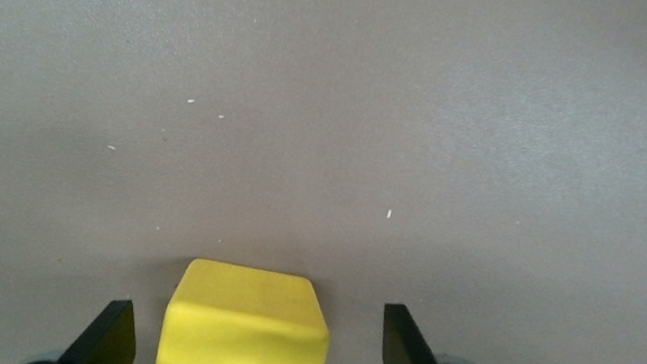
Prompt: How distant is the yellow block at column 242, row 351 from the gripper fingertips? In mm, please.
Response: 40 millimetres.

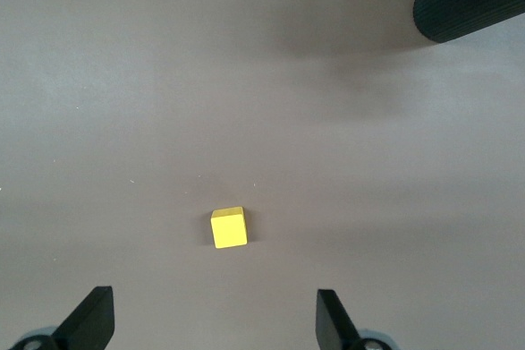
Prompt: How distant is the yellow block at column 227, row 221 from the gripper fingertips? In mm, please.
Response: 363 millimetres.

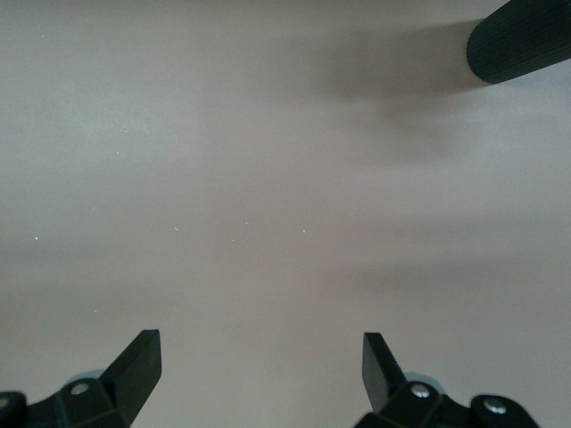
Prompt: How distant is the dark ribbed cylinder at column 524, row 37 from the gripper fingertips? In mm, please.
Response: 447 millimetres.

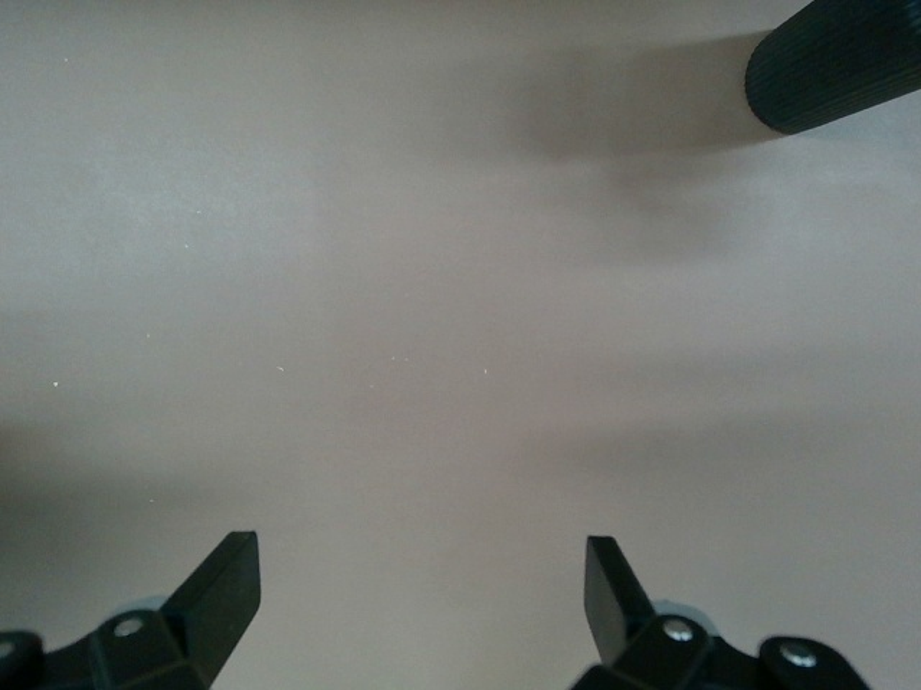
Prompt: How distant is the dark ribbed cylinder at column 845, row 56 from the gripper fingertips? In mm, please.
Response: 440 millimetres.

